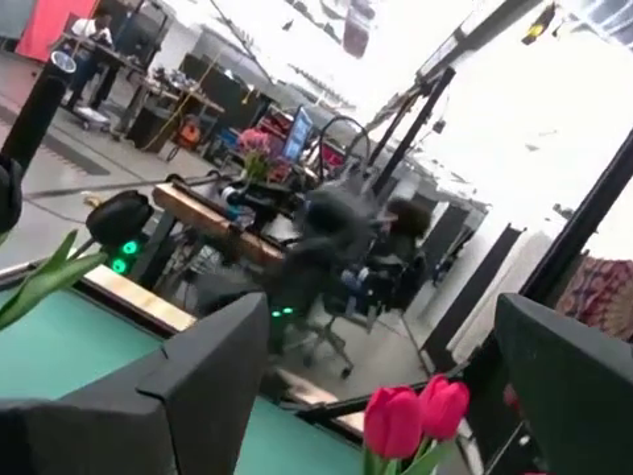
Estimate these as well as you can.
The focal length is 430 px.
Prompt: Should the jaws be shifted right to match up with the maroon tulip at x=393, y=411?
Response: Yes.

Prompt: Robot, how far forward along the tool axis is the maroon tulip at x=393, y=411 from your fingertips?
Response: 110 millimetres.

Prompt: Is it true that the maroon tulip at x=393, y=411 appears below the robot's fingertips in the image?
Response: Yes.

